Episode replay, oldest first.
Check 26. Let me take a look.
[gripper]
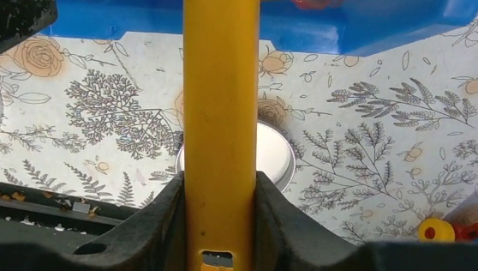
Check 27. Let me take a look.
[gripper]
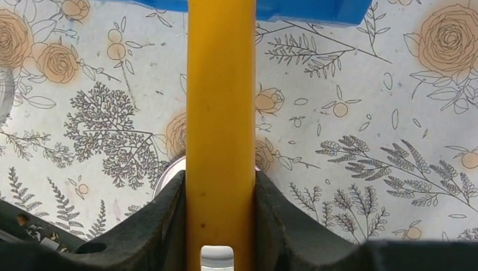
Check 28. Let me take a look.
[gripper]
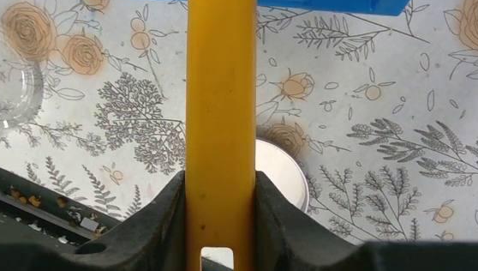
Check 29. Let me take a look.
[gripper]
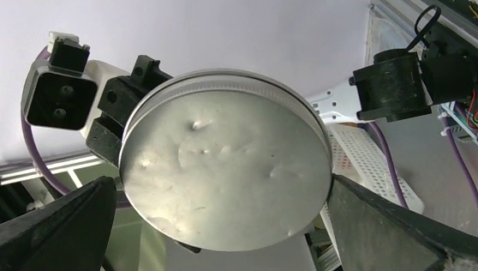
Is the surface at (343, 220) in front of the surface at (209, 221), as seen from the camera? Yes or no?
yes
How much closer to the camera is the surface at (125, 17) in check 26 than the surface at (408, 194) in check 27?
94mm
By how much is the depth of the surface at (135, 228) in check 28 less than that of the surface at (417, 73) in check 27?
147mm
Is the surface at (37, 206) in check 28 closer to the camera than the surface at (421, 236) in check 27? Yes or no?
no
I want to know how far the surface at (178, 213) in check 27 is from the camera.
about 103mm
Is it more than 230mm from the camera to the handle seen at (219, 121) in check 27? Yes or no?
no
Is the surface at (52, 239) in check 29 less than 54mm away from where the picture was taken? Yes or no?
no
